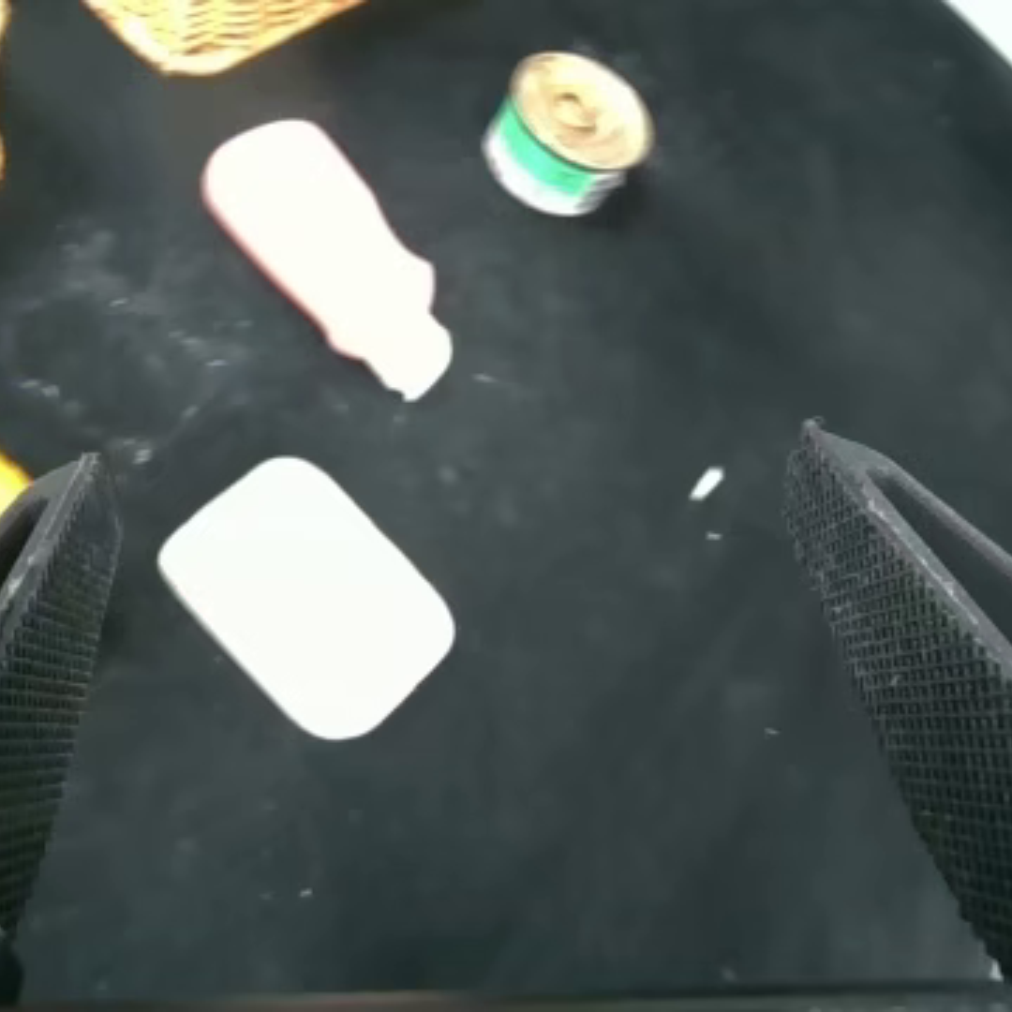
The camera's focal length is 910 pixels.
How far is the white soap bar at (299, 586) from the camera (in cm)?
29.3
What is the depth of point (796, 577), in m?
0.381
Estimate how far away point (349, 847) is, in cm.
27.8
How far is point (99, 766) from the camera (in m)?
0.264
